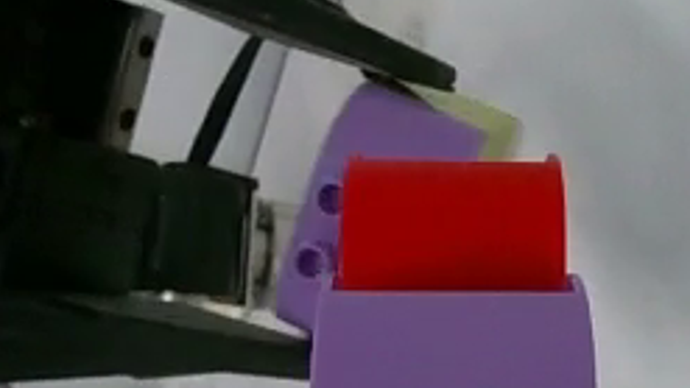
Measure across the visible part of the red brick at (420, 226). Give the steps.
True size ≈ 3.1 cm
Edge pixels: (339, 226), (565, 226)
Size in pixels = 565 − 339 = 226 px
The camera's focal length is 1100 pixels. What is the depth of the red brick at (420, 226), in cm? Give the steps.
Depth = focal length × true size ÷ size in pixels = 1100 × 3.1 ÷ 226 = 15.1 cm
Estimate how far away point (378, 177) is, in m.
0.152
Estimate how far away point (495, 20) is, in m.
0.572
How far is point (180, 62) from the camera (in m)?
0.933
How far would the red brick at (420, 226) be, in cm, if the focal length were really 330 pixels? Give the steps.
Depth = focal length × true size ÷ size in pixels = 330 × 3.1 ÷ 226 = 4.5 cm
